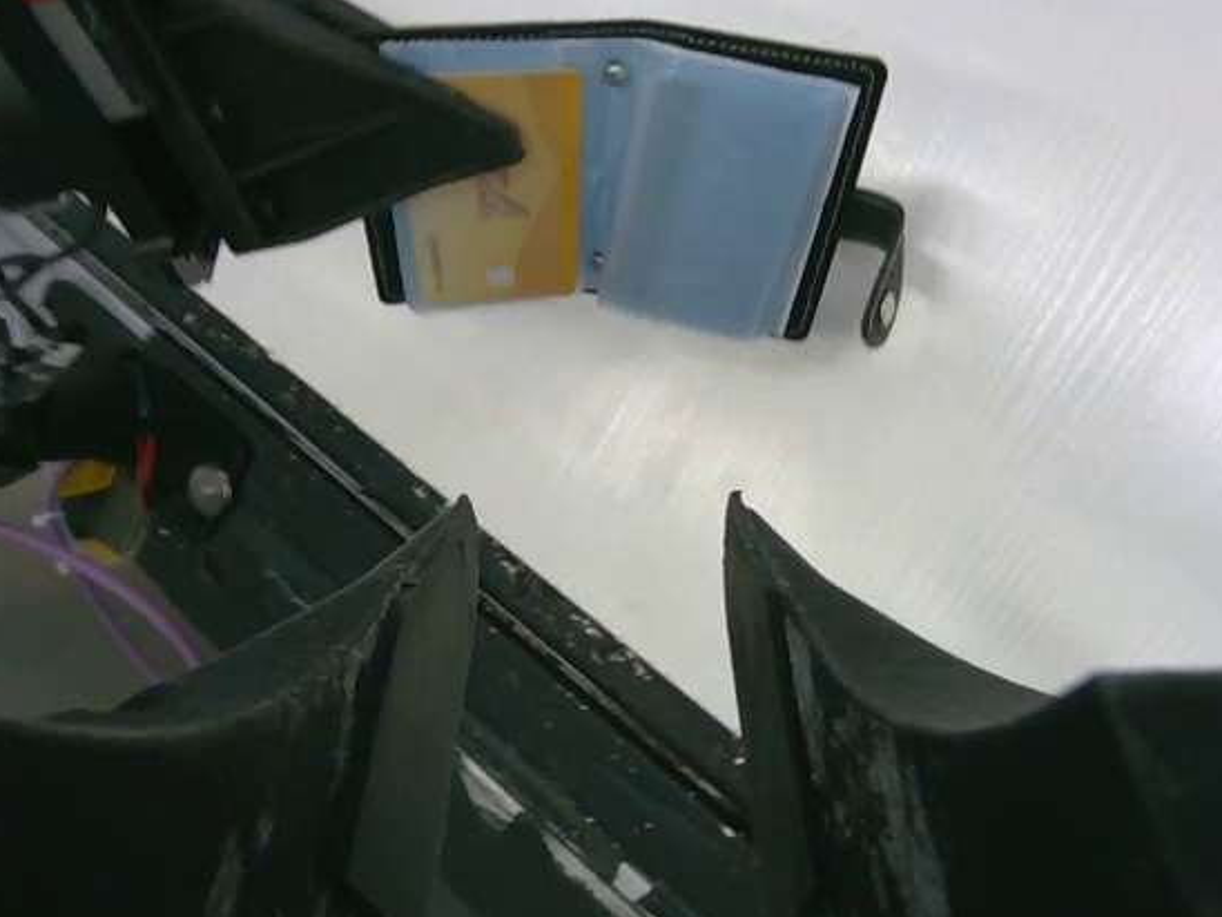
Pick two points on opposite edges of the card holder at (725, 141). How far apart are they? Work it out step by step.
Actual size ≈ 8.6 cm
Opposite edges: (595, 291), (641, 23)
Size in the image = √((641 − 595)² + (291 − 23)²) = 272 px
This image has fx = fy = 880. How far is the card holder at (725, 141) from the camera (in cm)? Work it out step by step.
Distance = focal length × actual size / size in the image = 880 × 8.6 / 272 = 27.8 cm
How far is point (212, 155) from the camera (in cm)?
22.1
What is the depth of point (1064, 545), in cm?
30.8
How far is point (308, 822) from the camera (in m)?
0.068
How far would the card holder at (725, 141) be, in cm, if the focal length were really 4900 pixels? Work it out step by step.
Distance = focal length × actual size / size in the image = 4900 × 8.6 / 272 = 154.9 cm
